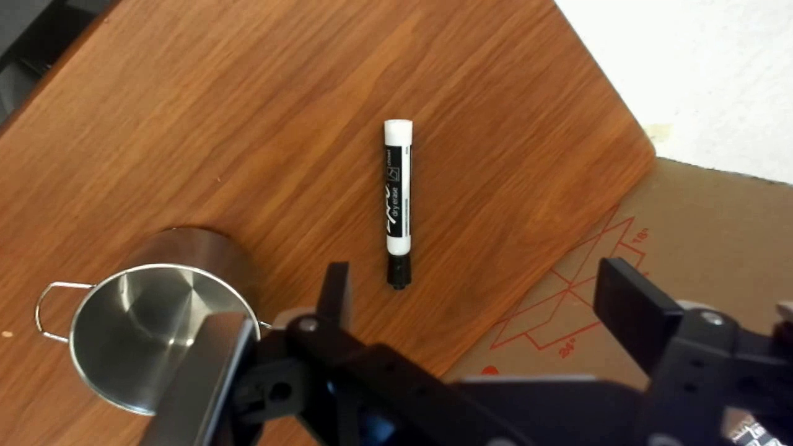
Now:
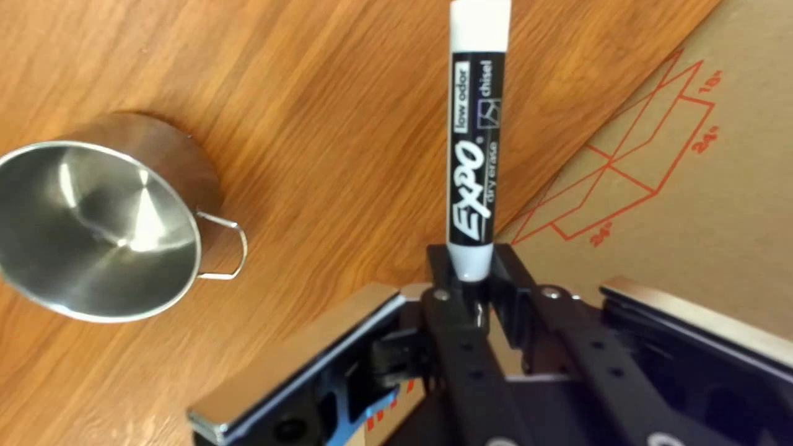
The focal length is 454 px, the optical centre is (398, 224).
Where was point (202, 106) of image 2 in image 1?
[257, 224]
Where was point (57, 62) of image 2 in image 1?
[143, 183]
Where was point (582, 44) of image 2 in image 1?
[551, 198]
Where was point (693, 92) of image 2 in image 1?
[629, 241]
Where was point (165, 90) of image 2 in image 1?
[228, 210]
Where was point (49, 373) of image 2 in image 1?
out of view
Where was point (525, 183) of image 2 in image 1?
[504, 297]
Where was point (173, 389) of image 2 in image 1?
out of view
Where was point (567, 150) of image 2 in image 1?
[537, 273]
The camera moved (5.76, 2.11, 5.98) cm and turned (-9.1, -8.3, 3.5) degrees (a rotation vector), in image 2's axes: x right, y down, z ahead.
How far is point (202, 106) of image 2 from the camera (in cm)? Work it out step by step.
In image 1: (257, 224)
Lens distortion: small
Without the rotation = (257, 224) rotated by (9.1, 8.3, -3.5) degrees = (323, 159)
Parallax in x = 323 − 202 = 121 px
Pixels from centre = 323 − 398 = -75 px
Depth = (focal length × move right − pixels from centre × move ahead) ÷ parallax = (454 × 5.76 − (-75) × 5.98) ÷ 121 = (2615.04 − (-448.5)) ÷ 121 = 3063.54 ÷ 121 = 25.3 cm
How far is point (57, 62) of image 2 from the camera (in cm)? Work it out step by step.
In image 1: (143, 183)
Lens distortion: small
Without the rotation = (143, 183) rotated by (9.1, 8.3, -3.5) degrees = (215, 127)
Parallax in x = 215 − 57 = 158 px
Pixels from centre = 215 − 398 = -183 px
Depth = (focal length × move right − pixels from centre × move ahead) ÷ parallax = (454 × 5.76 − (-183) × 5.98) ÷ 158 = (2615.04 − (-1094.34)) ÷ 158 = 3709.38 ÷ 158 = 23.5 cm
